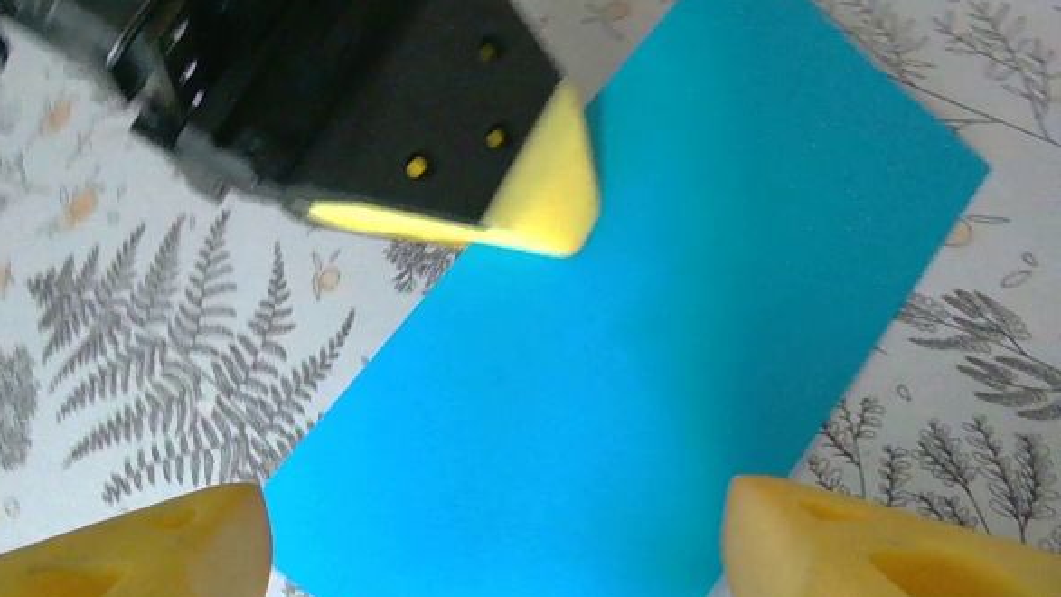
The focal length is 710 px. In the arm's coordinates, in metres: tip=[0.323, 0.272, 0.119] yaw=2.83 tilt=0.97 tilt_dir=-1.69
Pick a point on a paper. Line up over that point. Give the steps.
Paper: pixel (664, 337)
Spot straight below the gripper: (581, 561)
Offset right in the image ≈ 0.024 m
Offset up in the image ≈ 0.049 m
Image right, in the arm's axes = (cos(yaw), sin(yaw)) = (cos(2.83), sin(2.83)) = (-0.952, 0.307)
Image up, in the arm's axes = (-sin(yaw), cos(yaw)) = (-0.307, -0.952)
Move = offset right × image right + offset up × image up = 0.024 × (-0.952, 0.307) + 0.049 × (-0.307, -0.952) = (-0.038, -0.039) m
Target = tip + move = (0.323, 0.272) + (-0.038, -0.039) = (0.285, 0.233) m
Length of the move = √((-0.038)² + (-0.039)²) = 0.054 m
Lined up before moving (within 0.02 m)? 0.054 ≥ 0.02, so no
